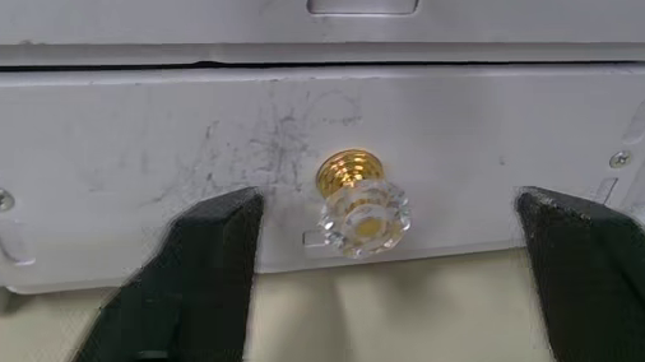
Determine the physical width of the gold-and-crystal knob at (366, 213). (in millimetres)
Around 16 millimetres, I'd say.
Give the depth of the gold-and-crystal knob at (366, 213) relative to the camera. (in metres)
It's about 0.095 metres away.
